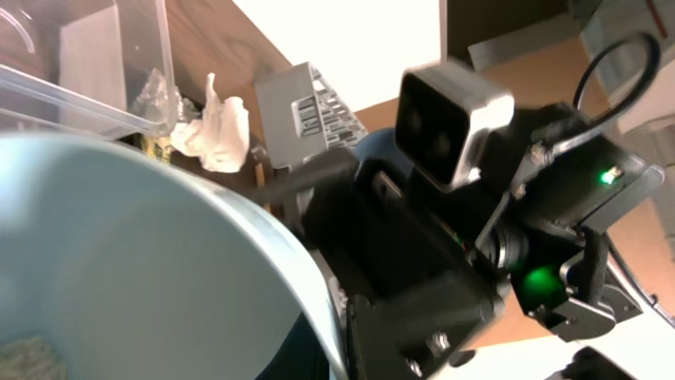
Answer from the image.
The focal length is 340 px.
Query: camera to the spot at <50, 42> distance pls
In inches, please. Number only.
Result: 9.5
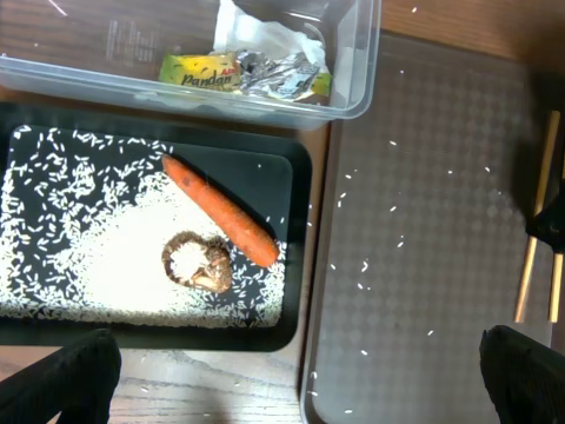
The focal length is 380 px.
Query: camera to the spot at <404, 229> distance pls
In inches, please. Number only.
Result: 15.3
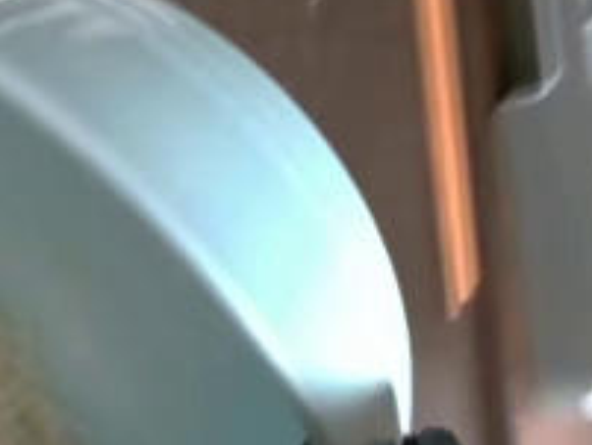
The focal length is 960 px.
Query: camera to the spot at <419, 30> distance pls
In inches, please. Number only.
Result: 17.1
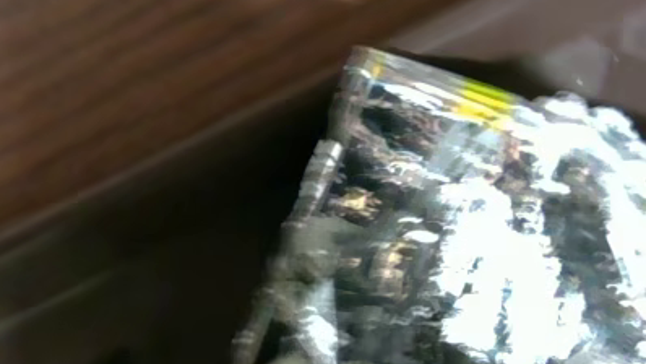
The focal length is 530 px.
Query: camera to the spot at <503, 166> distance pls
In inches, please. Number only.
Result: 3.4
